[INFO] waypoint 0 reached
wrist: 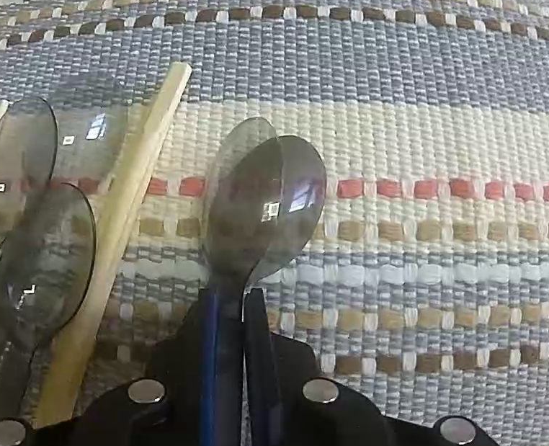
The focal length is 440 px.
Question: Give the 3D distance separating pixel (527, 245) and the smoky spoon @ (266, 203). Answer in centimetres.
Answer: 9.2 centimetres

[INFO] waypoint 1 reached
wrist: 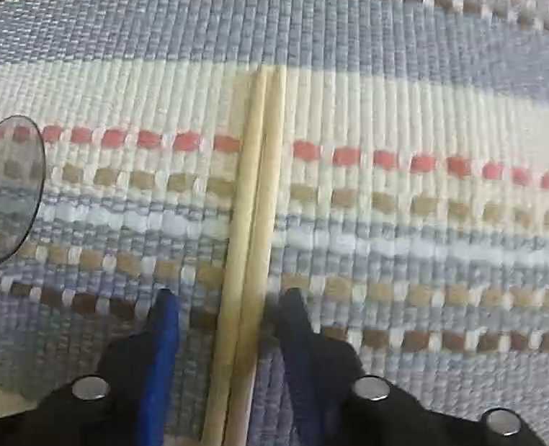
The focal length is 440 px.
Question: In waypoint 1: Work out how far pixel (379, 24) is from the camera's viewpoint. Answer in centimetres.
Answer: 14.9 centimetres

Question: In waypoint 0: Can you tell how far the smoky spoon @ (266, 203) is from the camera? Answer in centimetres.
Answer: 13.6 centimetres

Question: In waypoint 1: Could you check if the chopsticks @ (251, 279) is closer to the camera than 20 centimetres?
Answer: Yep

